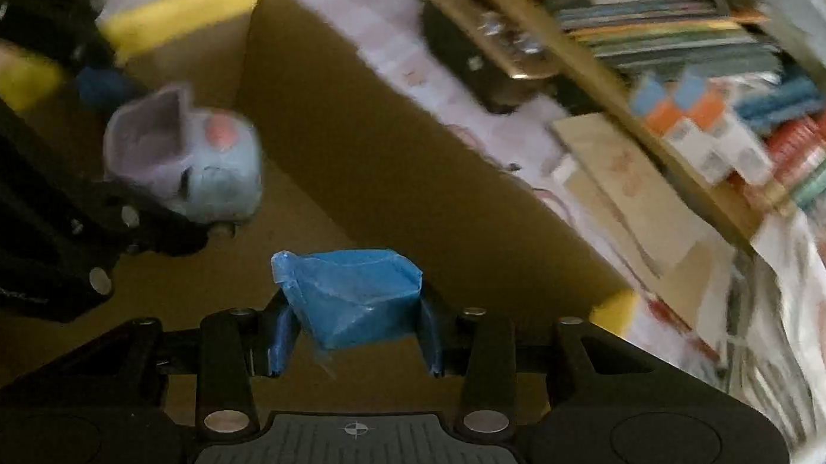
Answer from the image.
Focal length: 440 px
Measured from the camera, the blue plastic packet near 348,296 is 5 inches away.
